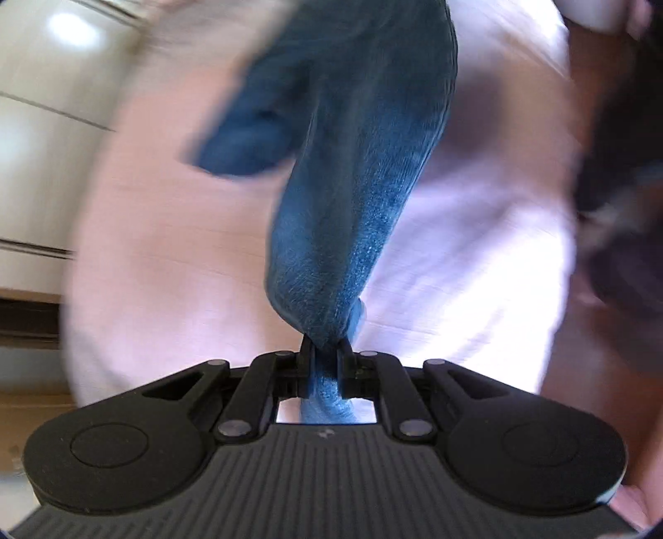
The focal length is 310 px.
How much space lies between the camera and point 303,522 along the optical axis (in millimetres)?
40

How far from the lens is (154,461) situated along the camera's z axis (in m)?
0.05

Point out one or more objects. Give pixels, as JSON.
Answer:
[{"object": "jeans", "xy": [344, 174]}, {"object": "pink sheet", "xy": [166, 249]}]

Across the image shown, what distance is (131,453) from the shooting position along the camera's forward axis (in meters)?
0.05
